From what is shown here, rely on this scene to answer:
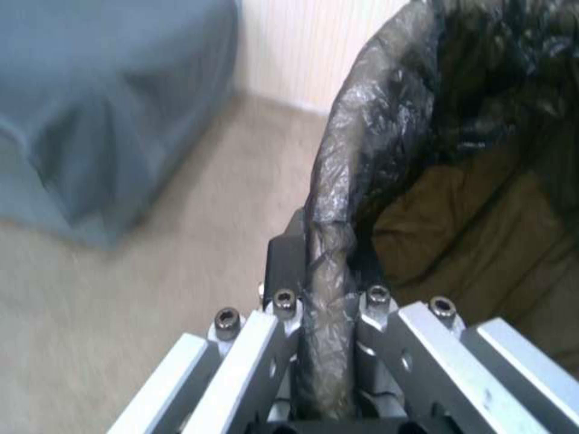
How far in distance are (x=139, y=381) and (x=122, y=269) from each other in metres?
0.194

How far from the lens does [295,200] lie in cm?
79.9

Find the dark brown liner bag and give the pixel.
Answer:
(338, 199)

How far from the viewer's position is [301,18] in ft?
3.437

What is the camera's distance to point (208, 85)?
779 millimetres

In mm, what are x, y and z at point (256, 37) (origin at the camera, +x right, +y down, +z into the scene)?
(-114, -517, 1105)

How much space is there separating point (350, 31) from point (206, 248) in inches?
31.23

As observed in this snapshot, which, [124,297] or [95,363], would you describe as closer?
[95,363]

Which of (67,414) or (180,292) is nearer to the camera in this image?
(67,414)

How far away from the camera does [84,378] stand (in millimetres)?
431

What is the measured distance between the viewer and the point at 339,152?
0.119m

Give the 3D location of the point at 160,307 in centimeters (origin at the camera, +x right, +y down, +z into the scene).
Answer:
(-22.7, 11.6, 52.6)

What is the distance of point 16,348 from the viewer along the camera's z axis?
446 mm

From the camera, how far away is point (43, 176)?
39.2cm

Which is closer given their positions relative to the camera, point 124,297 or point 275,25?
point 124,297

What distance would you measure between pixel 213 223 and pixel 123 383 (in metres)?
0.313

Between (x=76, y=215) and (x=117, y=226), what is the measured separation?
0.118m

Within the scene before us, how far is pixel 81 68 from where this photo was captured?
41.5cm
